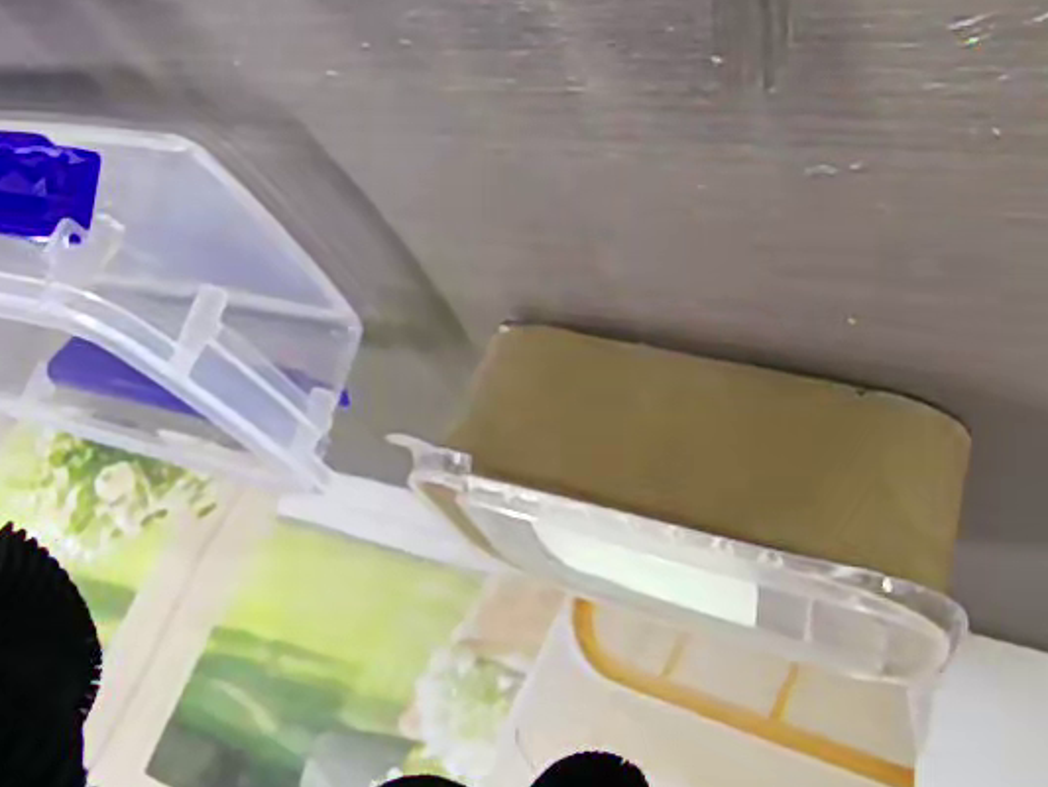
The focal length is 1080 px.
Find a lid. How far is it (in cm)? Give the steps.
Location: (840, 618)
Endpoints: (427, 499), (953, 649)
Apparent span = √((953 − 427)² + (649 − 499)²) = 547 px
Real span ≈ 15.6 cm
Distance from the camera = focal length × real span / apparent span = 1080 × 15.6 / 547 = 30.8 cm
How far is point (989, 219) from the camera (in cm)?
20.9
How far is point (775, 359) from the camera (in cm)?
29.8
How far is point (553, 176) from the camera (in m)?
0.26
